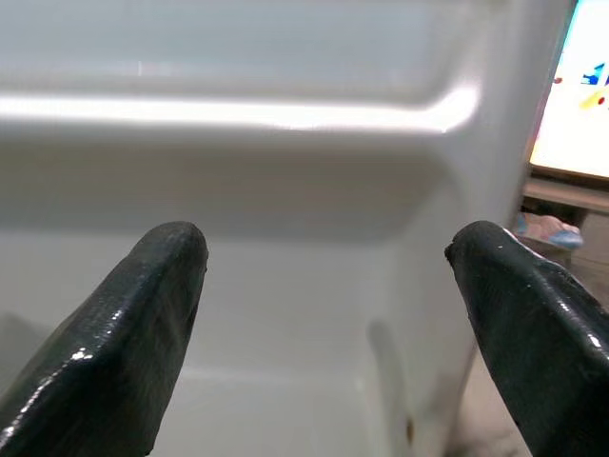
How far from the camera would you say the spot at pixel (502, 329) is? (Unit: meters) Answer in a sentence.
The spot at pixel (502, 329) lies at roughly 0.077 m from the camera.

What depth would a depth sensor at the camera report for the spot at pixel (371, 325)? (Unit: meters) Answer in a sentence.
The distance from the camera to the spot at pixel (371, 325) comes out to 0.221 m.

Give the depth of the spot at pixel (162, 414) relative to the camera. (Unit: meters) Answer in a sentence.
The camera is separated from the spot at pixel (162, 414) by 0.074 m.

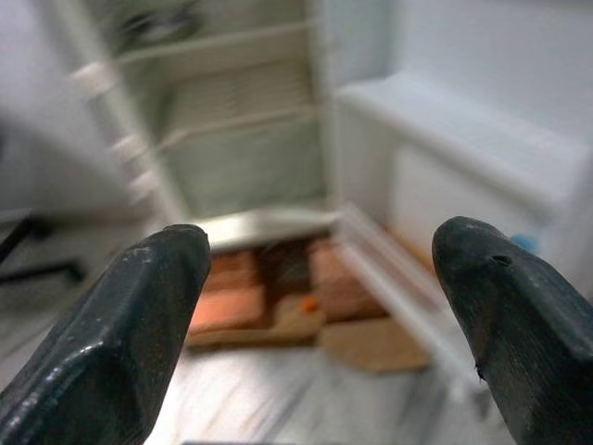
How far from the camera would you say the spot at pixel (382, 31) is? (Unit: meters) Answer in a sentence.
The spot at pixel (382, 31) lies at roughly 0.482 m from the camera.

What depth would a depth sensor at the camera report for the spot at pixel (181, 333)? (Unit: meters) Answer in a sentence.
The distance from the camera to the spot at pixel (181, 333) comes out to 0.084 m.

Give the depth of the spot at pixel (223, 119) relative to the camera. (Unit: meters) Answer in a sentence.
The camera is separated from the spot at pixel (223, 119) by 0.813 m.

